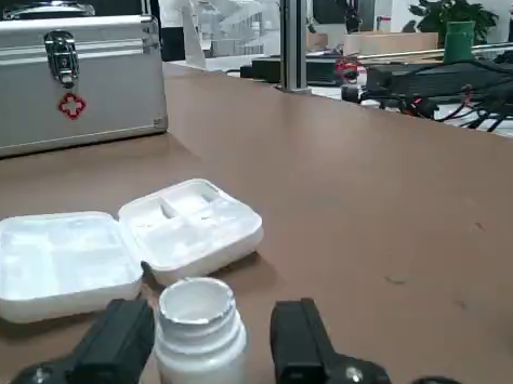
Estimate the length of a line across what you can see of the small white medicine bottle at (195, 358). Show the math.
Real size ≈ 2.9 cm
Endpoints: (157, 360), (244, 356)
Size in pixels = sqrt((244 - 157)^2 + (360 - 356)^2) = 87 px
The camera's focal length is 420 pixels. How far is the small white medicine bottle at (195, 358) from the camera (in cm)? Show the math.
Distance from the camera = focal length * real size / size in pixels = 420 * 2.9 / 87 = 14.0 cm
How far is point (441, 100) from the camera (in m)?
0.72
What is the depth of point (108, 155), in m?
0.51
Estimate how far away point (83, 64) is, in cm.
51.6
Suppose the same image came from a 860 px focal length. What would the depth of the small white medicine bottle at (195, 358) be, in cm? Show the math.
Distance from the camera = focal length * real size / size in pixels = 860 * 2.9 / 87 = 28.7 cm
